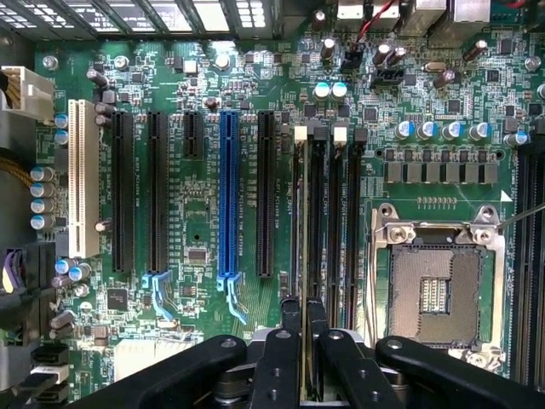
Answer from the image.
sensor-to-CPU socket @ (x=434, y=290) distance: 18.7 cm
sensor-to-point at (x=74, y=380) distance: 19.8 cm
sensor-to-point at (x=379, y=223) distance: 18.6 cm
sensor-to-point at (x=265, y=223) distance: 18.6 cm
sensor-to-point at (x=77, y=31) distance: 18.1 cm
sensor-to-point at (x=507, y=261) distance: 18.5 cm
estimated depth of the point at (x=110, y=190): 19.1 cm
